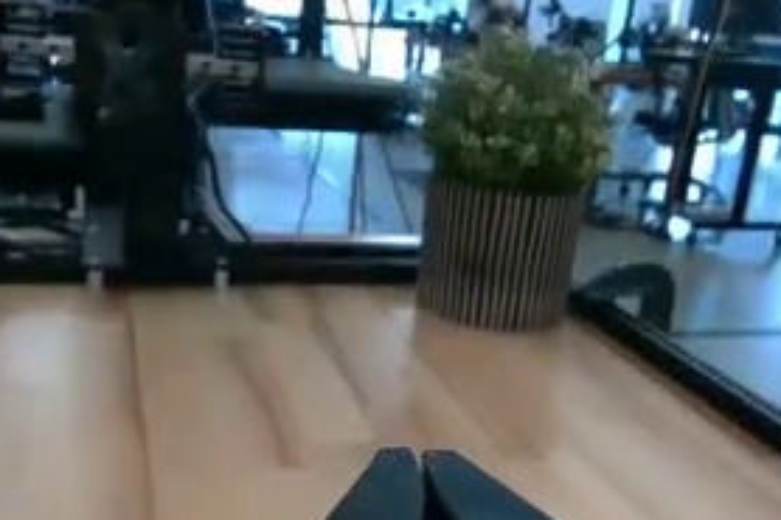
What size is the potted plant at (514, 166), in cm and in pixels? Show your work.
True size ≈ 23.8 cm
Edge pixels: (511, 330), (517, 35)
Apparent size = √((517 − 511)² + (330 − 35)²) = 295 px
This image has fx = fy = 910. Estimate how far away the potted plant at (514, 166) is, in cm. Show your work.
Depth = focal length × true size ÷ apparent size = 910 × 23.8 ÷ 295 = 73.4 cm
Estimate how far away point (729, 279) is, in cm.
450.0
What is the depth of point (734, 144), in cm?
489.4
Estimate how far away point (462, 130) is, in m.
0.712
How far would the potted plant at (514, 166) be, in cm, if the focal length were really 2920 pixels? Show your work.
Depth = focal length × true size ÷ apparent size = 2920 × 23.8 ÷ 295 = 235.6 cm
